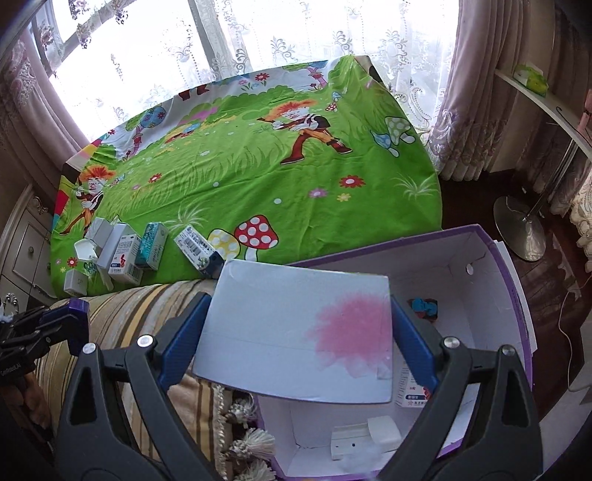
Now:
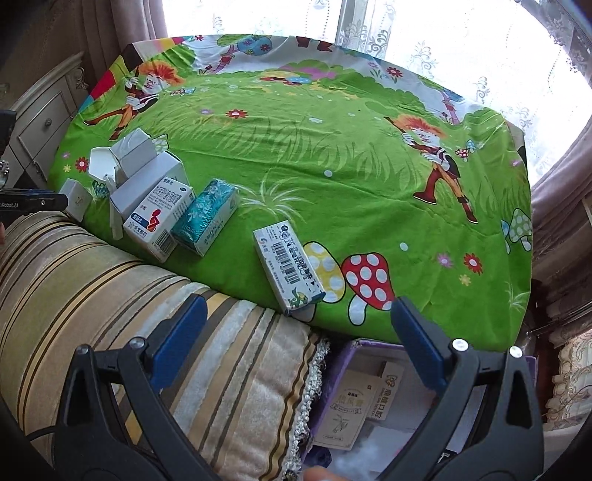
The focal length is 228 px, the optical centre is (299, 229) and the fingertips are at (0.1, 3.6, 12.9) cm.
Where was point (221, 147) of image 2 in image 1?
[151, 205]
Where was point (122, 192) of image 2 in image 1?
[102, 257]
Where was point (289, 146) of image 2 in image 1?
[189, 181]
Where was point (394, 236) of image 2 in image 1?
[268, 198]
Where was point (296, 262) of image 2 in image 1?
[197, 243]
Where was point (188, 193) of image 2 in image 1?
[135, 238]
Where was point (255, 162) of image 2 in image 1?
[172, 203]
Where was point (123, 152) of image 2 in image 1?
[93, 234]
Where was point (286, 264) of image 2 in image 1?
[192, 247]
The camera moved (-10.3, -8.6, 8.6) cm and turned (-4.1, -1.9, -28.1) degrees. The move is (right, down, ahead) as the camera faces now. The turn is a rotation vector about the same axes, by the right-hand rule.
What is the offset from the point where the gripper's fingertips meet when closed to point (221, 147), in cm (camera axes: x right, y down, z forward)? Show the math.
Match in image 1: (151, 205)
Lens distortion: too large to triangulate
Depth: about 27.7 cm
Right of the camera: about -10.4 cm
Down from the camera: about -10.9 cm
Offset = (right, down, depth) - fingertips = (-10.4, -10.9, 27.7) - (0.1, 3.6, 12.9) = (-10.5, -14.5, 14.8) cm
Between the fingers? no
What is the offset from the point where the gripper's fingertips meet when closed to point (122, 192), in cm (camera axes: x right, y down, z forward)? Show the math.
Match in image 1: (102, 257)
Lens distortion: too large to triangulate
Depth: about 17.7 cm
Right of the camera: about -17.9 cm
Down from the camera: about -3.8 cm
Offset = (right, down, depth) - fingertips = (-17.9, -3.8, 17.7) - (0.1, 3.6, 12.9) = (-18.0, -7.4, 4.8) cm
Between the fingers? no
